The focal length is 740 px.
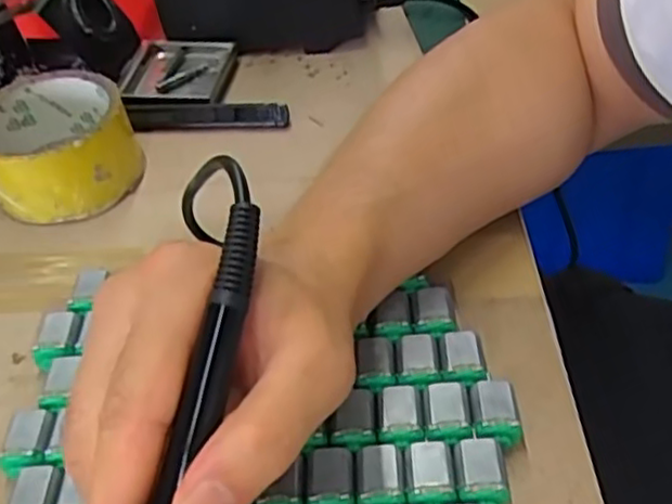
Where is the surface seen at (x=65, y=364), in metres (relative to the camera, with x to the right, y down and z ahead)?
(-0.121, 0.051, 0.336)

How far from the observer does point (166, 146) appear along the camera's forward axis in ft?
1.57

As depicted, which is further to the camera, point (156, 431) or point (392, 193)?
point (392, 193)

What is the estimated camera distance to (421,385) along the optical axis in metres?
0.31

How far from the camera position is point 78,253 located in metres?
0.40

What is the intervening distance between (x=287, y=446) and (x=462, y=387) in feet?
0.39

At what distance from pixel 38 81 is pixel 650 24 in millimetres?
339

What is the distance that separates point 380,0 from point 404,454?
0.34 metres

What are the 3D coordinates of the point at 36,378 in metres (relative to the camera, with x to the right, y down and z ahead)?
(-0.141, 0.060, 0.352)

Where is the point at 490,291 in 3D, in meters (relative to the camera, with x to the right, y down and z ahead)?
(0.076, 0.019, 0.363)

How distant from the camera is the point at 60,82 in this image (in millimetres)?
448

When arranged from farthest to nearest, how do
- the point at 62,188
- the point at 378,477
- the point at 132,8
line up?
the point at 132,8
the point at 62,188
the point at 378,477

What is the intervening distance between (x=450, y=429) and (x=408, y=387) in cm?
2.7

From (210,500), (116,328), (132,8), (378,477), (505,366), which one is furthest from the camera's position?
(132,8)

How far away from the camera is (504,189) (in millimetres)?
358

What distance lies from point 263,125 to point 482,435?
0.849ft

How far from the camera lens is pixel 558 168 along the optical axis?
37.7 centimetres

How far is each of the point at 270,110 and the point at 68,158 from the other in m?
0.13

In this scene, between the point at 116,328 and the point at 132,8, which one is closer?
the point at 116,328

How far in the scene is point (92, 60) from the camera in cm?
49.7

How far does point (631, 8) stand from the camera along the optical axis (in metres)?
0.34

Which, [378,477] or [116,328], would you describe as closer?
[116,328]

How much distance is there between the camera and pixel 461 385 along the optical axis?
30.8cm
